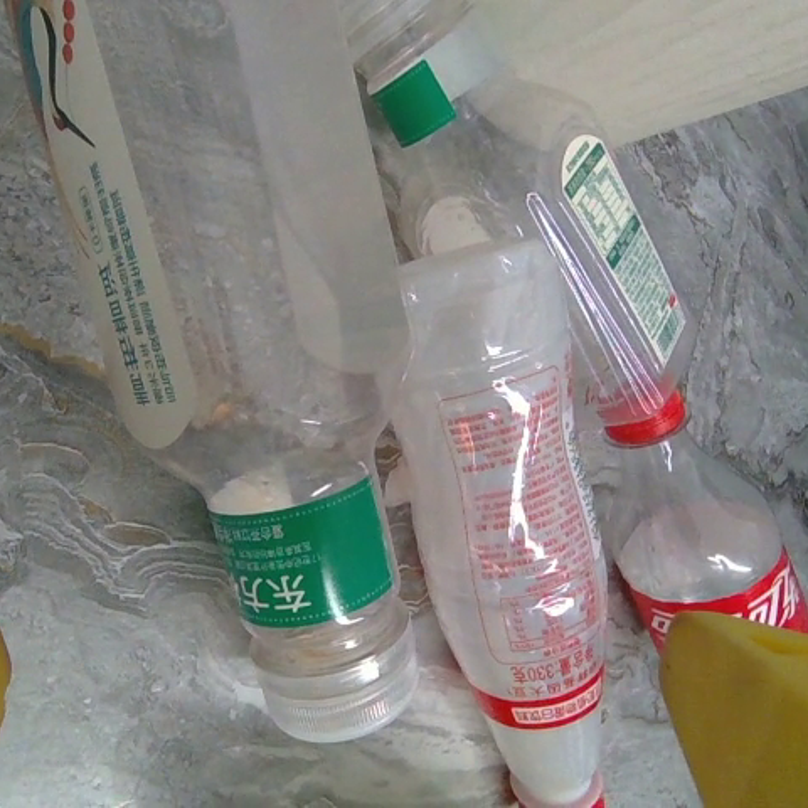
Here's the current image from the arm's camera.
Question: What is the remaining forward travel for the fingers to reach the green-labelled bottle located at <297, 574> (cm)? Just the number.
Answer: 4.4

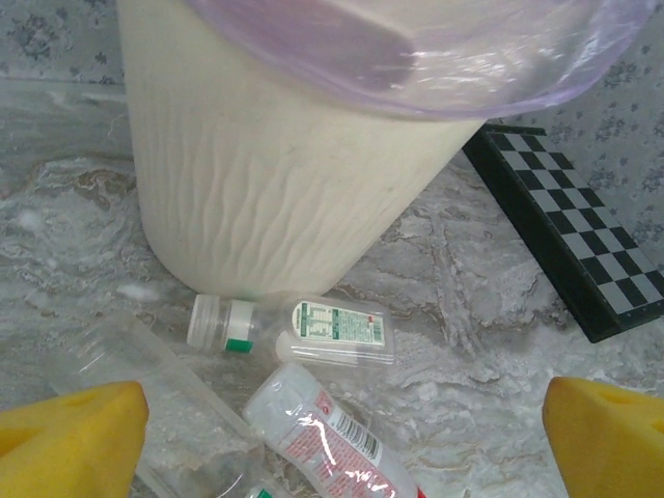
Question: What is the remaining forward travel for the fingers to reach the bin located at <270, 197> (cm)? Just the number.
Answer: 15.0

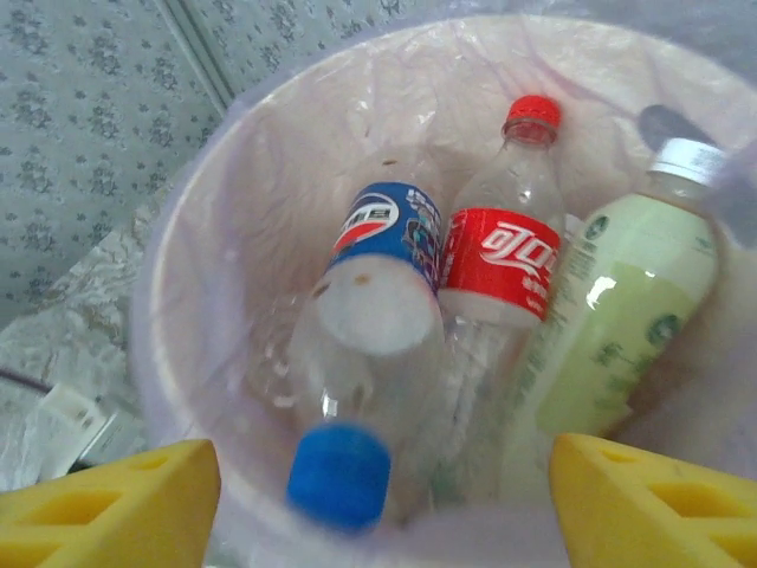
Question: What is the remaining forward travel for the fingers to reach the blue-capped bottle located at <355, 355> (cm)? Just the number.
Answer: 7.4

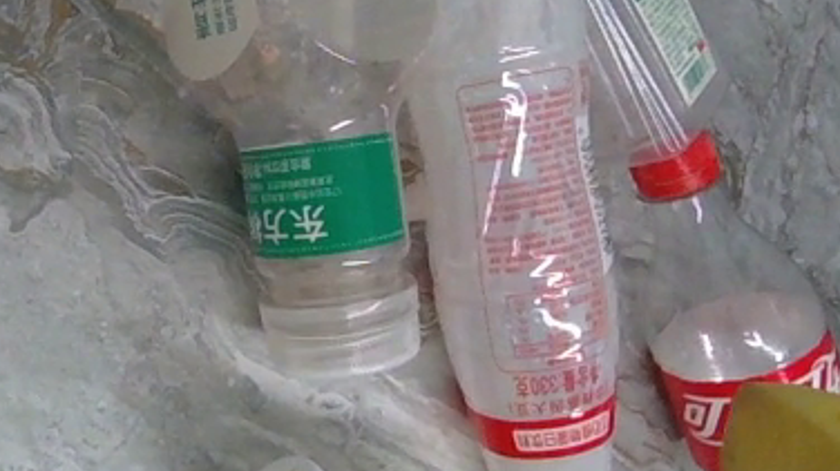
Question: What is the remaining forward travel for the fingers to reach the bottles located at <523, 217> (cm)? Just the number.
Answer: 13.8

